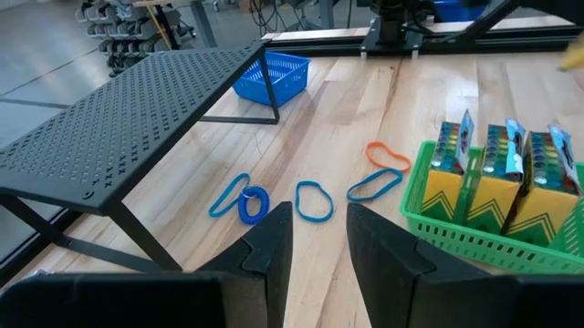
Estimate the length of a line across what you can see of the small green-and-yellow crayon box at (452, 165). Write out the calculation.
Actual size: about 2.6 cm
Edge pixels: (431, 163), (465, 167)
Size in the image = sqrt((465 - 431)^2 + (167 - 163)^2) = 34 px
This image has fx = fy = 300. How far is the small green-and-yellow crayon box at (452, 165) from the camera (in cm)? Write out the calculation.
Distance from the camera = focal length * actual size / size in the image = 300 * 2.6 / 34 = 22.9 cm
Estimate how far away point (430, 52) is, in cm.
60.9
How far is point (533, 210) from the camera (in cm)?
22.4
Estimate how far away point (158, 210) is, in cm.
41.6
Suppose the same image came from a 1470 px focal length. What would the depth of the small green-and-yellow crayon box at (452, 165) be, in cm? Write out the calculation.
Distance from the camera = focal length * actual size / size in the image = 1470 * 2.6 / 34 = 112.4 cm
